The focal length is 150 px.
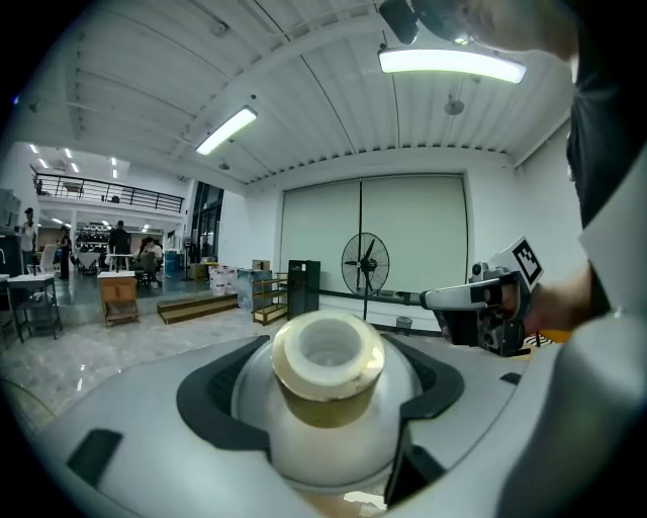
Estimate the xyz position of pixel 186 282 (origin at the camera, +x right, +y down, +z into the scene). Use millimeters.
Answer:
(-3950, 638, 3465)

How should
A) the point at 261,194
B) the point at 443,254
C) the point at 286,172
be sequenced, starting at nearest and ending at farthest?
the point at 443,254 < the point at 286,172 < the point at 261,194

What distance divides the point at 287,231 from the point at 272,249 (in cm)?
52.4

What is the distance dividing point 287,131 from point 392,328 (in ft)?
11.218

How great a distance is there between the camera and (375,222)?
8.317 feet

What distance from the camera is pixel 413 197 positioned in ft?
7.397

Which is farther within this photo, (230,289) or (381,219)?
(230,289)

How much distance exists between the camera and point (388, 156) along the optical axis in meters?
2.156

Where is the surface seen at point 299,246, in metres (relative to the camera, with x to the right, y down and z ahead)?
(-0.534, -0.295, 3.171)

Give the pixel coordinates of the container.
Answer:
[326,355]

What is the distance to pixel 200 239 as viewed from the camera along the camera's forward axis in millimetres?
5267

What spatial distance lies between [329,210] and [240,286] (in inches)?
93.33

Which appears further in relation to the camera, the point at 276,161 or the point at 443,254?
the point at 276,161

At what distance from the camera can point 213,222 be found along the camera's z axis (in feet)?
16.488

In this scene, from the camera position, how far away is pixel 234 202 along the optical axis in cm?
395.1

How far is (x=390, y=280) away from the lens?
242.3cm

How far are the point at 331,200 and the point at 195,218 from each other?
6.482 meters

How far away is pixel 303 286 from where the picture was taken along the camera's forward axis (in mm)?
2387
